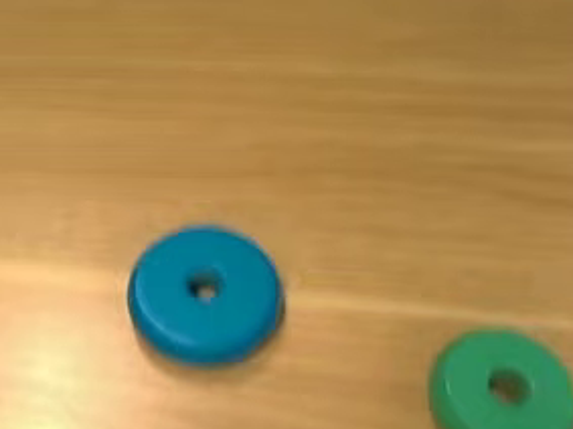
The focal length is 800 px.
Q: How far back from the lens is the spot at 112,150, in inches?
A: Around 16.0in.
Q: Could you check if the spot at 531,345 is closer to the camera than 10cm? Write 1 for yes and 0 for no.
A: 0
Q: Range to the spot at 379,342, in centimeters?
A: Around 35.4cm.
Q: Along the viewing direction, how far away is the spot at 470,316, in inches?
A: Around 14.4in.
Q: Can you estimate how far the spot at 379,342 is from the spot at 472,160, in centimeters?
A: Around 12.3cm.
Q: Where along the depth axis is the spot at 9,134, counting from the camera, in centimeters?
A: Around 40.8cm.
